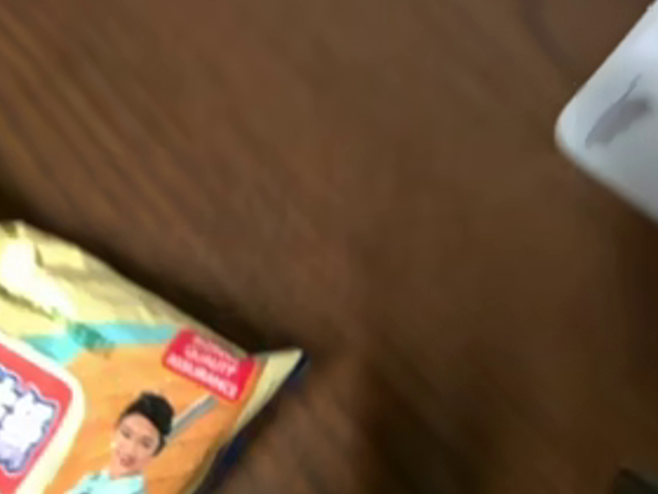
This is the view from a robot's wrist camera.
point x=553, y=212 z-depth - 330 millimeters
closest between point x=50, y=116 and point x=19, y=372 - point x=19, y=372
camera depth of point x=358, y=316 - 304 millimeters
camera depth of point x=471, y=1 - 356 millimeters
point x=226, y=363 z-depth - 241 millimeters
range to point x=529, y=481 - 295 millimeters
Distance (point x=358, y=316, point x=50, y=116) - 152 millimeters
